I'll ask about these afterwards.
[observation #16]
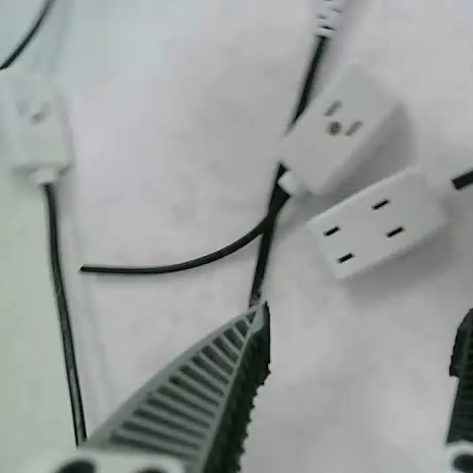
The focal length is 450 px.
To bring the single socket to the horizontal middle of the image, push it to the left.
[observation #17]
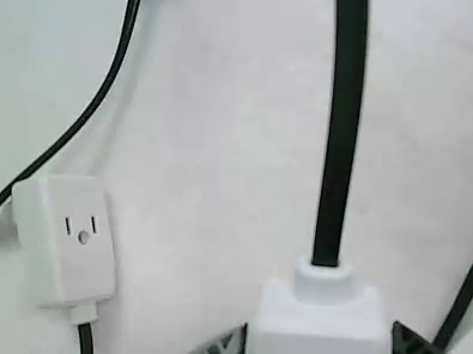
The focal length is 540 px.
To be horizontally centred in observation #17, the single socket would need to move right.
